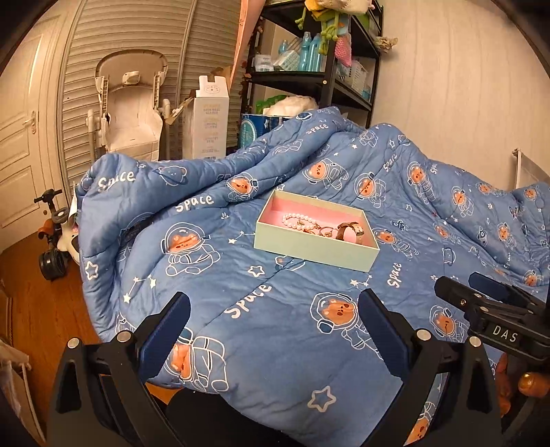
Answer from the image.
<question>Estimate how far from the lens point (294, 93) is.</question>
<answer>Roughly 110.2 cm.</answer>
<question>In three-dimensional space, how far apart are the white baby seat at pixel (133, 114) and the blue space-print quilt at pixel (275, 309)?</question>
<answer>About 139.7 cm, straight-line.</answer>
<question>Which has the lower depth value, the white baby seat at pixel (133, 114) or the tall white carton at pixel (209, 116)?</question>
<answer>That's the tall white carton.</answer>
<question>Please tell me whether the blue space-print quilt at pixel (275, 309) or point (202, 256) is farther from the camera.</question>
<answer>That would be point (202, 256).</answer>
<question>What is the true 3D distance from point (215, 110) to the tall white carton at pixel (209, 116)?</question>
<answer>Somewhere around 2.6 cm.</answer>
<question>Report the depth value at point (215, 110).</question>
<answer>It's roughly 56.8 cm from the lens.</answer>
